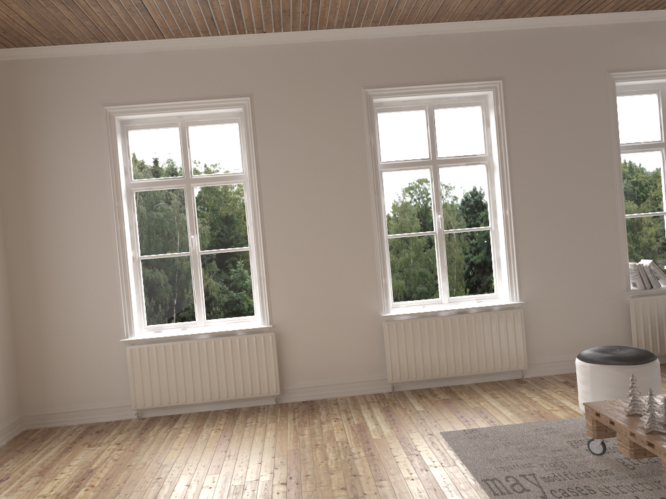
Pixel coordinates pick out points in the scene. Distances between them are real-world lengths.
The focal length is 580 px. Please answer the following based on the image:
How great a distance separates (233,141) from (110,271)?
4.98 feet

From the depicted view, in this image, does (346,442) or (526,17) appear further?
(526,17)

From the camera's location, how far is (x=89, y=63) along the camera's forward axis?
187 inches

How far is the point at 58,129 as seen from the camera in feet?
15.5

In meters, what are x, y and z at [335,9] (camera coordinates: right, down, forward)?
(0.02, -1.83, 4.39)

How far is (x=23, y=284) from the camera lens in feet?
15.5

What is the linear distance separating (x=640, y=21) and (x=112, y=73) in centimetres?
456

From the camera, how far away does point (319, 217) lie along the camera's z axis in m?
4.89

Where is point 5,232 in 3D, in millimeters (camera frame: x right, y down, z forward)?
(-2674, -135, 4710)

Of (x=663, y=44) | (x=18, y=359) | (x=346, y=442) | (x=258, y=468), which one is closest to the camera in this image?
(x=258, y=468)

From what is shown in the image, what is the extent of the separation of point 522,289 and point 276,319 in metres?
2.15

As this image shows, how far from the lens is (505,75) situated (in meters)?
4.99

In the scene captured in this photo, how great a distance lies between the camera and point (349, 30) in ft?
15.8

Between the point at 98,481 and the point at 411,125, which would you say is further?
the point at 411,125

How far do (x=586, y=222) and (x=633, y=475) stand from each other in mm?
2599

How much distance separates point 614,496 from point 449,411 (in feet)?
5.20

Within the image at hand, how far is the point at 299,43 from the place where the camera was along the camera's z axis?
4858 mm

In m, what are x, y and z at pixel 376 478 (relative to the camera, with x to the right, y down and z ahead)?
(0.24, 1.28, 3.21)

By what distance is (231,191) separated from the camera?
16.5 feet

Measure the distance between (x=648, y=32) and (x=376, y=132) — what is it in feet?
8.33

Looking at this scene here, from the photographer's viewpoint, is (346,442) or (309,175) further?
(309,175)

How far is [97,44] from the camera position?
467cm

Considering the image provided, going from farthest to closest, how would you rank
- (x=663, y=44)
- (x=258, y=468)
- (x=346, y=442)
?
(x=663, y=44) > (x=346, y=442) > (x=258, y=468)
